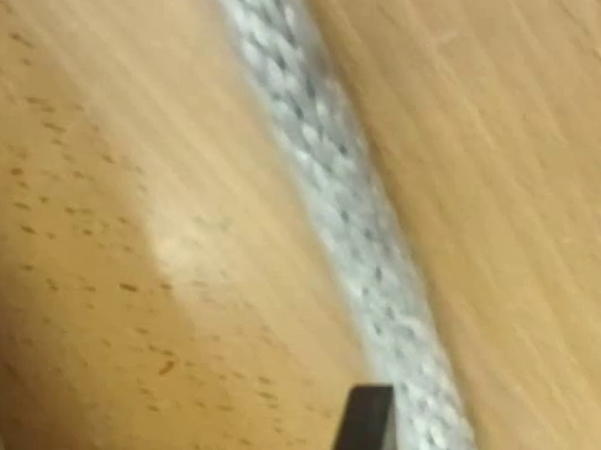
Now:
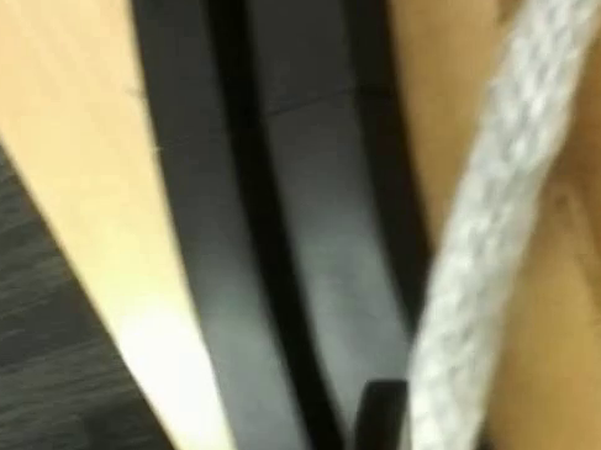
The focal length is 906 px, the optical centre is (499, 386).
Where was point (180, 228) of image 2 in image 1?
out of view
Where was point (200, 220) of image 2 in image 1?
out of view
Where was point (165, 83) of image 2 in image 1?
out of view
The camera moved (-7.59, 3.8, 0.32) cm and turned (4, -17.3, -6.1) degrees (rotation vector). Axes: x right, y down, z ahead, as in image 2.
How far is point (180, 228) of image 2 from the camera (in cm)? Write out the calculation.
Match in image 1: out of view, so can't triangulate
Estimated depth ≈ 22.7 cm
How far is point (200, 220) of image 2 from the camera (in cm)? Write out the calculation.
Match in image 1: out of view, so can't triangulate
Estimated depth ≈ 22.4 cm
